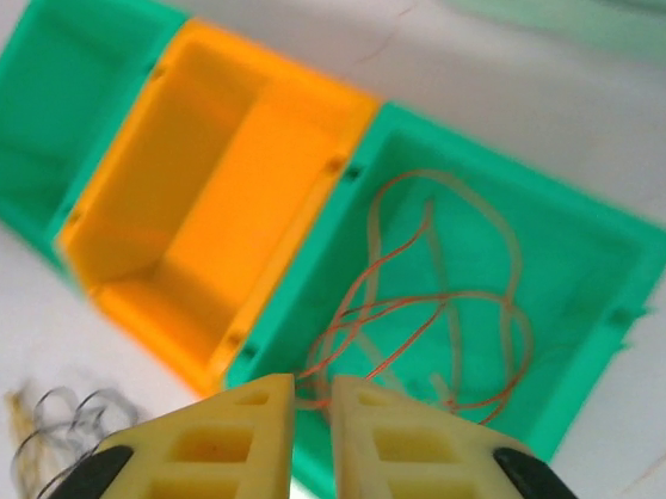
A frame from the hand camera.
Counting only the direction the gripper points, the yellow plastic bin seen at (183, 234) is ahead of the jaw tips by 20.8 cm.
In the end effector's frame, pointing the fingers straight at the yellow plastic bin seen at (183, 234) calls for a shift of 8.6 cm left and 7.2 cm down.
